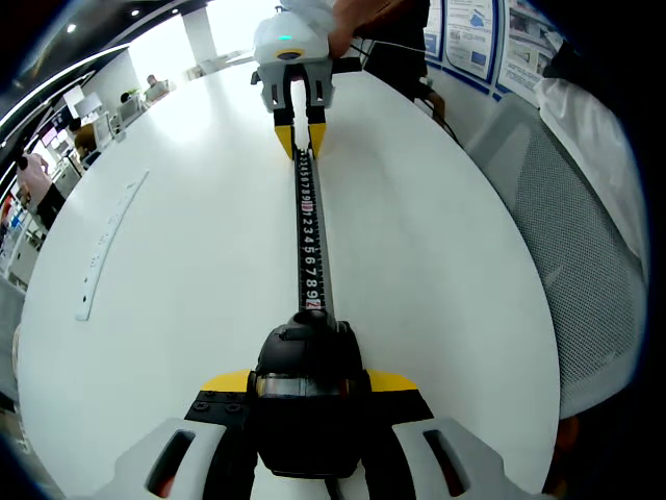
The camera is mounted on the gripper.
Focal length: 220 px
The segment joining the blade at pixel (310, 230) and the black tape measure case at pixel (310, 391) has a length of 150 mm.
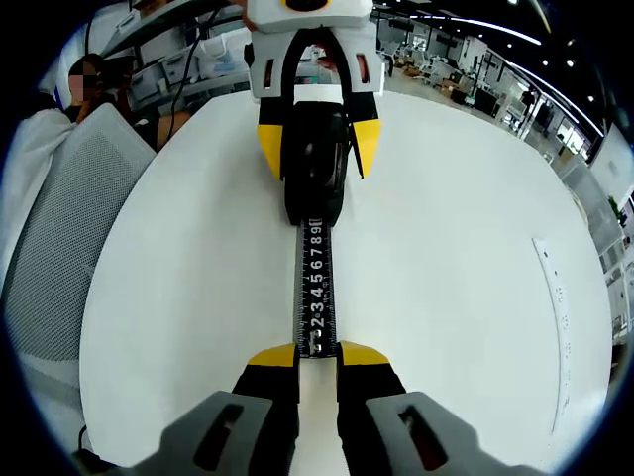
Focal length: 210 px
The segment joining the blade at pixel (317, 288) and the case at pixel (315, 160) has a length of 83 mm.
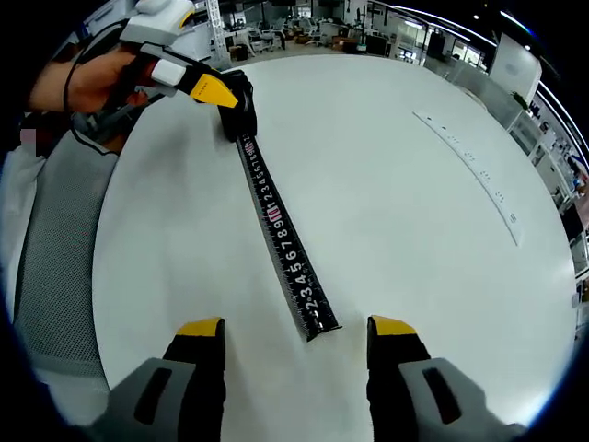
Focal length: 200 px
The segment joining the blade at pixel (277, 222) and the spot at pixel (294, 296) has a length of 62 mm.
